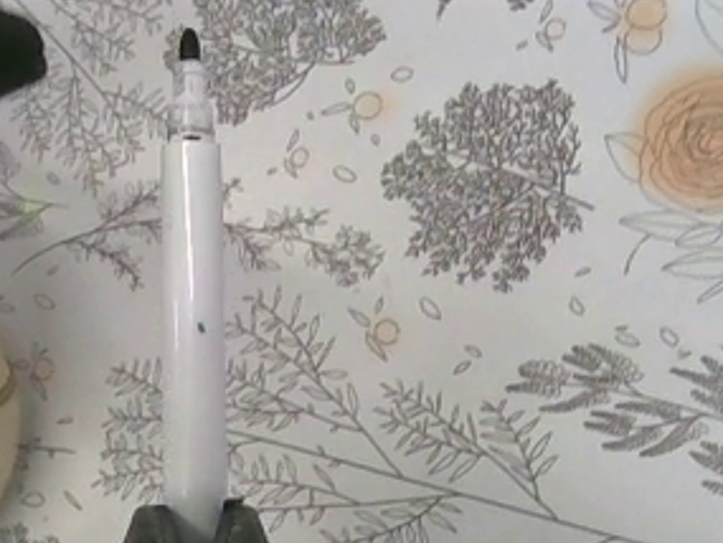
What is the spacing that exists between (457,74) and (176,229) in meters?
0.182

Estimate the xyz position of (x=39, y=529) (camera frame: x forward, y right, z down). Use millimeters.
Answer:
(306, -104, 83)

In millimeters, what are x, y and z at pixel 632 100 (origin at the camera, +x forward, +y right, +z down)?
(297, 73, -46)

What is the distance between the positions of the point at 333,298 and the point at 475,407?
54 mm

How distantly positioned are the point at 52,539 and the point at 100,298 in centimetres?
8.1

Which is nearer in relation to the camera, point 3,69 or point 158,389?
point 3,69

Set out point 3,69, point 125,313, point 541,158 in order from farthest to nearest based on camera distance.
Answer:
point 125,313
point 541,158
point 3,69

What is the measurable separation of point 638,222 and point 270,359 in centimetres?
11.0

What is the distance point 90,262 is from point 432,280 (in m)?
0.116

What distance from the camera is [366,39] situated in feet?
1.068

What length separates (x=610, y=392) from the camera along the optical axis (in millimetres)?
274

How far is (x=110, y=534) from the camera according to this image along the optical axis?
0.299 metres

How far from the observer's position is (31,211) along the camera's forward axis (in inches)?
13.49

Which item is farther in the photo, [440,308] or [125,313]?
[125,313]

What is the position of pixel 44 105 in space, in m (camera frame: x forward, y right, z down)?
(0.354, -0.114, -0.060)

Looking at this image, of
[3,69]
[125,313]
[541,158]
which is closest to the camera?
[3,69]

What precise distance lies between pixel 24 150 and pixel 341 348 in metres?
0.143

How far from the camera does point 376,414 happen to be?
0.946ft

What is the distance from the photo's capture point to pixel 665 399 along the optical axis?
0.885 ft

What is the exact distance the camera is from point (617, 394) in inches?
10.75

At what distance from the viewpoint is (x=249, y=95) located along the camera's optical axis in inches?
13.05

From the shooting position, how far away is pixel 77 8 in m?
0.363
